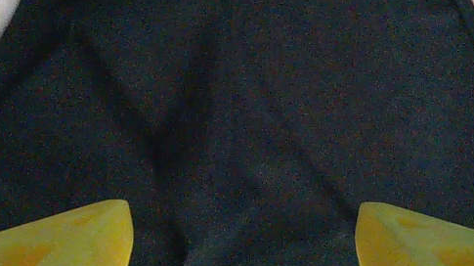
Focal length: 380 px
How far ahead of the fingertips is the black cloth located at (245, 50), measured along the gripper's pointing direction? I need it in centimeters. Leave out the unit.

14.4

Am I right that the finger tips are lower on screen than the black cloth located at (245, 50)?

yes

